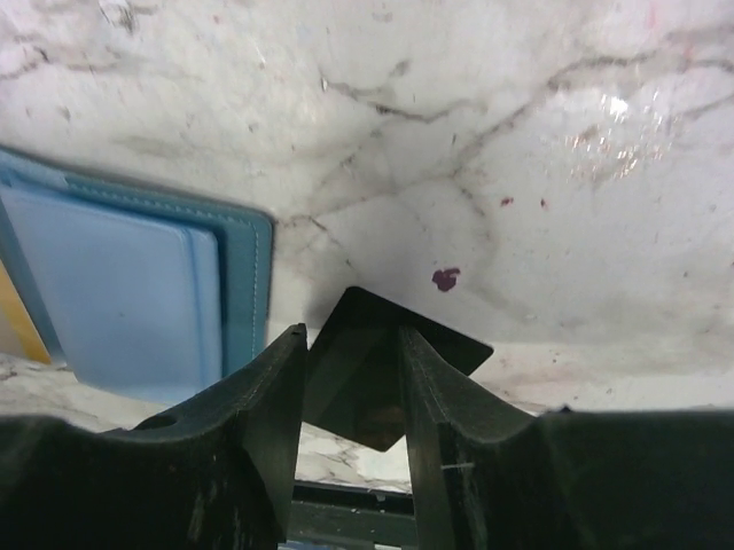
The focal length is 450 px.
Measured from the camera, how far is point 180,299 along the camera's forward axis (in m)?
0.14

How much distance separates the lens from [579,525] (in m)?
0.03

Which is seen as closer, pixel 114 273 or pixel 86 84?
pixel 86 84

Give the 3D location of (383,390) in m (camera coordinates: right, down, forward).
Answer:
(0.005, 0.043, 0.173)

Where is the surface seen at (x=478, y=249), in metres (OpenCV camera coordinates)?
(0.030, -0.008, 0.125)

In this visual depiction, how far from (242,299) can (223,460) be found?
8.6 cm

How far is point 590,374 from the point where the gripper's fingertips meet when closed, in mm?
80

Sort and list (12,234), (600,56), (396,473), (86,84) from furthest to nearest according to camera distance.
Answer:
(396,473) → (12,234) → (86,84) → (600,56)

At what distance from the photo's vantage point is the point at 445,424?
0.07 m

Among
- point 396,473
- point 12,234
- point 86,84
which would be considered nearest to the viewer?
point 86,84

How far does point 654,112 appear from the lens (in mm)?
96

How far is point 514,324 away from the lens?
0.14 m

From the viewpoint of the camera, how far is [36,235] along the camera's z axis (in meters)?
0.13

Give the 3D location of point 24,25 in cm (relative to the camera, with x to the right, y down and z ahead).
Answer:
(-8.2, -6.0, 10.6)

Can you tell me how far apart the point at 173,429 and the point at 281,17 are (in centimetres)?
8.5

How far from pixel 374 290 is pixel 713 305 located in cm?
9.7

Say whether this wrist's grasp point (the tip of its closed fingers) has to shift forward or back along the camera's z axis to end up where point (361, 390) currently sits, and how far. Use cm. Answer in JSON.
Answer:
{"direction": "forward", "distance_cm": 2.6}

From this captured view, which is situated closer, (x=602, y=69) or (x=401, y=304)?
(x=602, y=69)

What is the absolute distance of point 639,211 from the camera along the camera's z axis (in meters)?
0.11

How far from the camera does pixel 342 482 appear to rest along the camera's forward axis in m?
0.23

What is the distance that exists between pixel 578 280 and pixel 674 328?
0.114ft

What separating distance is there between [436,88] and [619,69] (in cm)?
3.8

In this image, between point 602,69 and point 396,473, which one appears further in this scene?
point 396,473

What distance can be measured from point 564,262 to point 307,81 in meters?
0.08

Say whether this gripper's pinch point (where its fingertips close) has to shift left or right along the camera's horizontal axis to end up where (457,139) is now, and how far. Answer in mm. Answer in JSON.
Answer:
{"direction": "right", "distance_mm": 26}

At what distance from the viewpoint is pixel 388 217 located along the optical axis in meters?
0.12

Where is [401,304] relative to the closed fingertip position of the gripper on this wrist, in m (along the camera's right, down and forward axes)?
(0.016, -0.011, -0.006)
